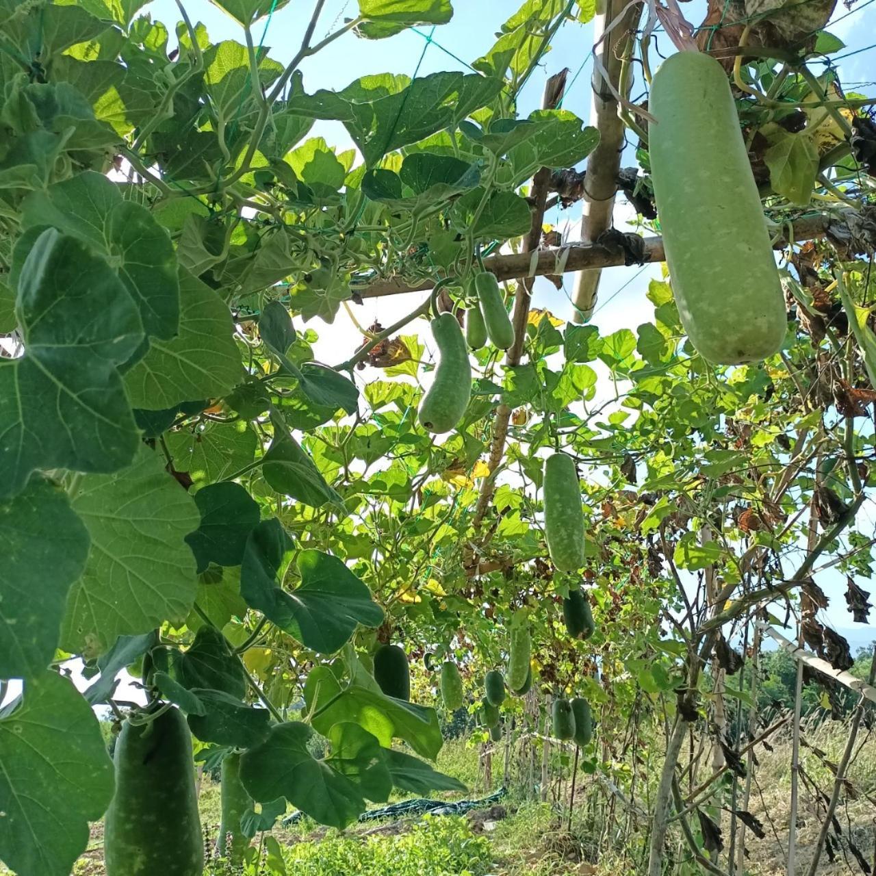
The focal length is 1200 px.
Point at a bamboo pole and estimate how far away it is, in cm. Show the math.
Pixel: (582, 256)
Edge pixels: (351, 288), (848, 211)
Span in the image = sqrt((848 - 351)^2 + (288 - 211)^2) = 503 px
Actual span: about 86.4 cm
Depth = focal length * actual span / span in the image = 1200 * 86.4 / 503 = 206.1 cm
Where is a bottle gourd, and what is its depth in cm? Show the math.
Pixel: (712, 215)
Edge pixels: (679, 52), (743, 362)
Span in the image = sqrt((743 - 679)^2 + (362 - 52)^2) = 317 px
Actual span: about 35.6 cm
Depth = focal length * actual span / span in the image = 1200 * 35.6 / 317 = 134.8 cm
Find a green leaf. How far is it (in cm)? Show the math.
Pixel: (131, 556)
Edge pixels: (105, 650), (158, 454)
Span in the image = sqrt((158 - 105)^2 + (650 - 454)^2) = 203 px
Actual span: about 21.4 cm
Depth = focal length * actual span / span in the image = 1200 * 21.4 / 203 = 126.5 cm
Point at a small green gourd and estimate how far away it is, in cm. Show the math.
Pixel: (447, 378)
Edge pixels: (440, 434), (452, 313)
Span in the image = sqrt((452 - 440)^2 + (434 - 313)^2) = 122 px
Actual span: about 18.4 cm
Depth = focal length * actual span / span in the image = 1200 * 18.4 / 122 = 181.0 cm
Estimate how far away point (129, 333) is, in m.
0.993
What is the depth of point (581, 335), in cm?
240.3
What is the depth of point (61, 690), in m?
1.189
